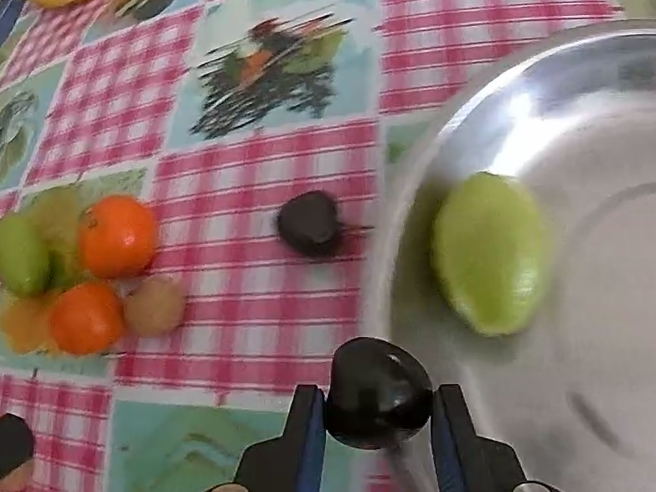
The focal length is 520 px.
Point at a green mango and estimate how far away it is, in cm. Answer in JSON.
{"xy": [489, 261], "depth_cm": 15.6}
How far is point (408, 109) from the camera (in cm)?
22.5
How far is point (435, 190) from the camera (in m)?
0.178
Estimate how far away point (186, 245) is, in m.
0.229
